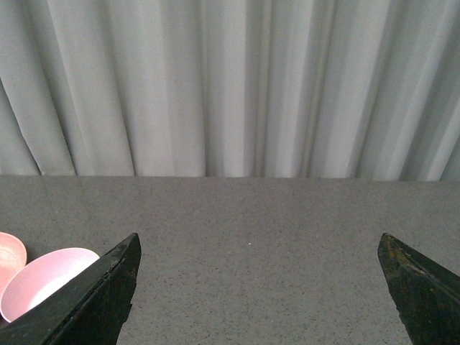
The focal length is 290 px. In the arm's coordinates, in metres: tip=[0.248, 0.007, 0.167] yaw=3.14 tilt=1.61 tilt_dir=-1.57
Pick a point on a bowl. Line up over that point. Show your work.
Bowl: pixel (52, 271)
Spot straight below the gripper: below the image
Error right in the image ~ -0.277 m
Error up in the image ~ 0.228 m
Image right, in the arm's axes = (cos(yaw), sin(yaw)) = (cos(3.14), sin(3.14)) = (-1.000, 0.002)
Image up, in the arm's axes = (-sin(yaw), cos(yaw)) = (-0.002, -1.000)
Move = error right * image right + error up * image up = -0.277 * (-1.000, 0.002) + 0.228 * (-0.002, -1.000) = (0.277, -0.229) m
New position = tip + move = (0.248, 0.007) + (0.277, -0.229) = (0.525, -0.222) m
Length of the move = sqrt(0.277**2 + (-0.229)**2) = 0.359 m
Lined up already (within 0.02 m)? 0.359 >= 0.02, so no
